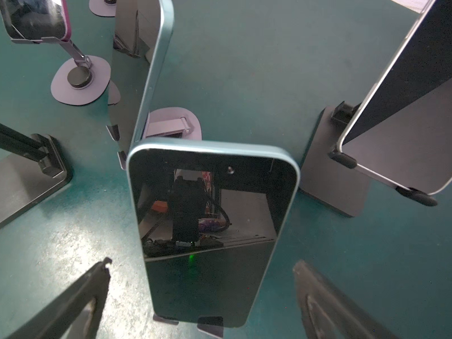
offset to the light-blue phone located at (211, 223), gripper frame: right 0.2 inches, up 0.9 inches and forward 0.3 inches
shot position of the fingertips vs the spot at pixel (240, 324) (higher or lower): higher
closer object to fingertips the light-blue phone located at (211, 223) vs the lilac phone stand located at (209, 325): the light-blue phone
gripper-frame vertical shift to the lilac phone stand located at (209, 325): down 3.3 inches
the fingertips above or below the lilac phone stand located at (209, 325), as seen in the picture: above
